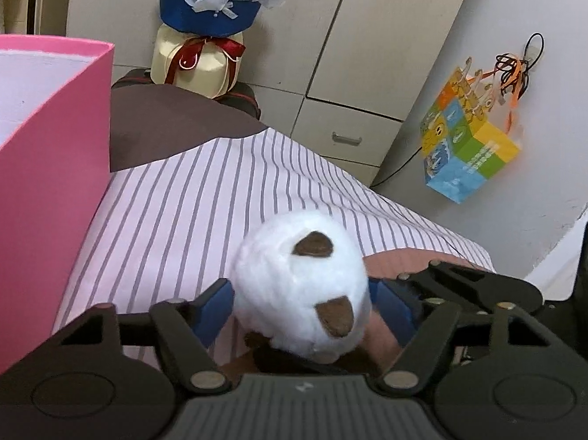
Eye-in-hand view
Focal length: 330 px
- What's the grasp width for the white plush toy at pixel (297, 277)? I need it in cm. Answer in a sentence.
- For the white plush toy at pixel (297, 277), the width is 6.9 cm.
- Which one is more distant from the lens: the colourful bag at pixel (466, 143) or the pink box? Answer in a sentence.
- When the colourful bag at pixel (466, 143) and the pink box are compared by camera distance, the farther is the colourful bag.
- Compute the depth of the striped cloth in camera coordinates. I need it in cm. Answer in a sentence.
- The estimated depth of the striped cloth from the camera is 21.1 cm.
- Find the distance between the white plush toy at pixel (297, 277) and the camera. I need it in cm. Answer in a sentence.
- The depth at the white plush toy at pixel (297, 277) is 14.1 cm.
